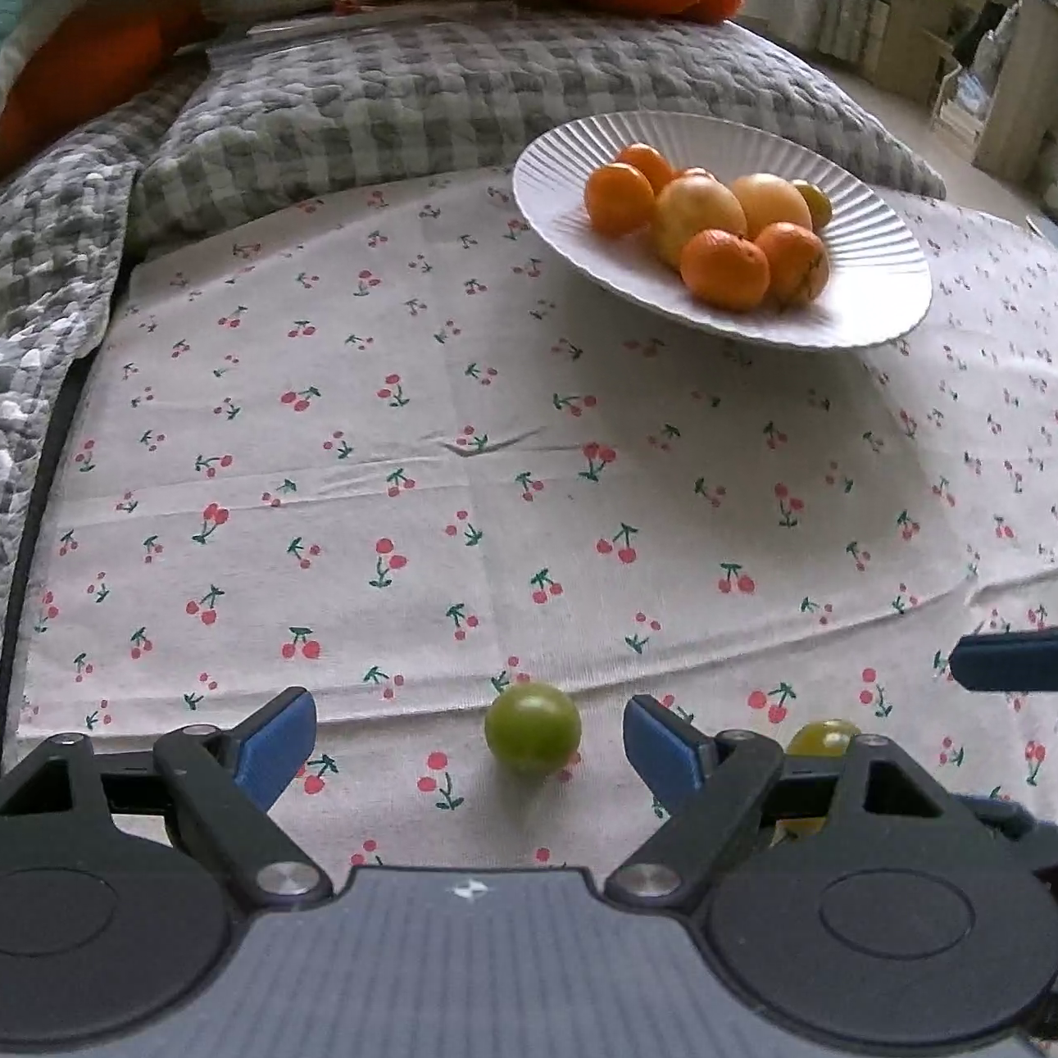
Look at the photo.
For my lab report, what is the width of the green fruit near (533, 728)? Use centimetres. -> About 2.8 centimetres.
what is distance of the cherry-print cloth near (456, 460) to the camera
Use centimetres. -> About 23.1 centimetres.
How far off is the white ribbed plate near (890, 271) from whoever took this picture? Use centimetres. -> About 22.3 centimetres.
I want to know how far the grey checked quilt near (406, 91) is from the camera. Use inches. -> About 11.3 inches.
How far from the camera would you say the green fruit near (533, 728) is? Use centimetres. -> About 16.6 centimetres.
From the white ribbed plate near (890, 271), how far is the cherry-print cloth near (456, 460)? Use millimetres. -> About 238 millimetres.
